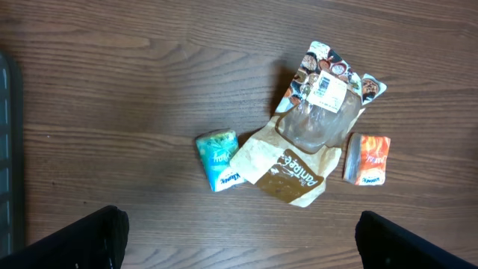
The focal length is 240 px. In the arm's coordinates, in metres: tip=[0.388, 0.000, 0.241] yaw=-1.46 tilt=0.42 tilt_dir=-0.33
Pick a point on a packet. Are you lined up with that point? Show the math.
Packet: at (216, 143)
Spot straight below the gripper: (207, 149)
Gap right in the picture ≈ 0.012 m
Gap up in the picture ≈ 0.008 m
Picture right, in the arm's axes = (cos(yaw), sin(yaw)) = (cos(-1.46), sin(-1.46)) = (0.111, -0.994)
Picture up, in the arm's axes = (-sin(yaw), cos(yaw)) = (0.994, 0.111)
Move = gap right × picture right + gap up × picture up = 0.012 × (0.111, -0.994) + 0.008 × (0.994, 0.111) = (0.009, -0.011) m
Target = tip + move = (0.388, 0.000) + (0.009, -0.011) = (0.397, -0.011) m
Length of the move = √(0.009² + (-0.011)²) = 0.014 m
Lined up (within 0.02 m)? 0.014 < 0.02, so yes
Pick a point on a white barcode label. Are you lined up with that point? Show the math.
White barcode label: at (326, 96)
Spot straight below the gripper: (207, 149)
Gap right in the picture ≈ 0.141 m
Gap up in the picture ≈ 0.067 m
Picture right, in the arm's axes = (cos(yaw), sin(yaw)) = (cos(-1.46), sin(-1.46)) = (0.111, -0.994)
Picture up, in the arm's axes = (-sin(yaw), cos(yaw)) = (0.994, 0.111)
Move = gap right × picture right + gap up × picture up = 0.141 × (0.111, -0.994) + 0.067 × (0.994, 0.111) = (0.082, -0.133) m
Target = tip + move = (0.388, 0.000) + (0.082, -0.133) = (0.470, -0.133) m
Length of the move = √(0.082² + (-0.133)²) = 0.156 m
Lined up (within 0.02 m)? 0.156 ≥ 0.02, so no
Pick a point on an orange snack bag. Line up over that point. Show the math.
Orange snack bag: at (367, 152)
Spot straight below the gripper: (207, 149)
Gap right in the picture ≈ 0.229 m
Gap up in the picture ≈ -0.008 m
Picture right, in the arm's axes = (cos(yaw), sin(yaw)) = (cos(-1.46), sin(-1.46)) = (0.111, -0.994)
Picture up, in the arm's axes = (-sin(yaw), cos(yaw)) = (0.994, 0.111)
Move = gap right × picture right + gap up × picture up = 0.229 × (0.111, -0.994) + (-0.008) × (0.994, 0.111) = (0.017, -0.229) m
Target = tip + move = (0.388, 0.000) + (0.017, -0.229) = (0.405, -0.229) m
Length of the move = √(0.017² + (-0.229)²) = 0.230 m
Lined up before the move (within 0.02 m)? 0.230 ≥ 0.02, so no
